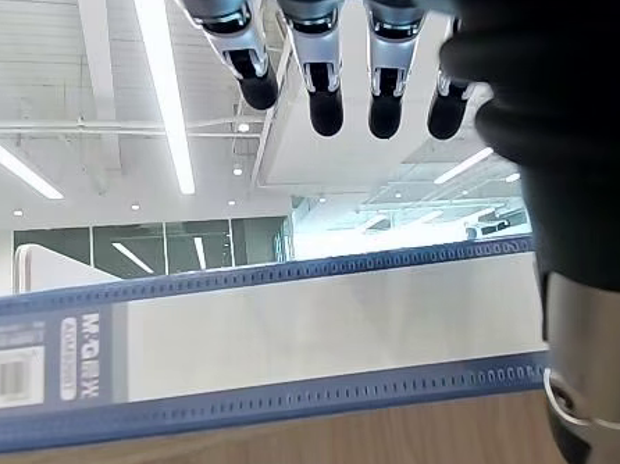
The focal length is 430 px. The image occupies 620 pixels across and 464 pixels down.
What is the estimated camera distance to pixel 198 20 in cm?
11.4

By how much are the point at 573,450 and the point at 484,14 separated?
0.068 meters

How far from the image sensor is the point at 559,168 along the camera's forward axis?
0.155 feet

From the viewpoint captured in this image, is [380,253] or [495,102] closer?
[495,102]

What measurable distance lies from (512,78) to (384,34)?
0.366 feet

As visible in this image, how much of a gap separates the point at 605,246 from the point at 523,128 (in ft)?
0.056

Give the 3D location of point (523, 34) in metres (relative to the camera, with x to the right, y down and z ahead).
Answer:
(0.022, -0.021, 0.044)

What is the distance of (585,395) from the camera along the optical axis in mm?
60

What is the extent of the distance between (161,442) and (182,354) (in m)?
0.021

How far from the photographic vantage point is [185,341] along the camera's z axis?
0.392 feet

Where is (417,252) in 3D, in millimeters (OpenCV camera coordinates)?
(28, 5, 112)

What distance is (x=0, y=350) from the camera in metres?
0.118

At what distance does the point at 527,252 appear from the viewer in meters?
0.108

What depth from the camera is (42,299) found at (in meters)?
0.120

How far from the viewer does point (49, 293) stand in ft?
0.397

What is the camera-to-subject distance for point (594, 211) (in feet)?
0.155

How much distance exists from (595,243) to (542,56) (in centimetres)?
2.3

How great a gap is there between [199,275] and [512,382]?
0.084 m

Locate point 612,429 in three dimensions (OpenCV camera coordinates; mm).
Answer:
(45, 29, 61)

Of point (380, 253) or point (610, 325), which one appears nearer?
point (610, 325)
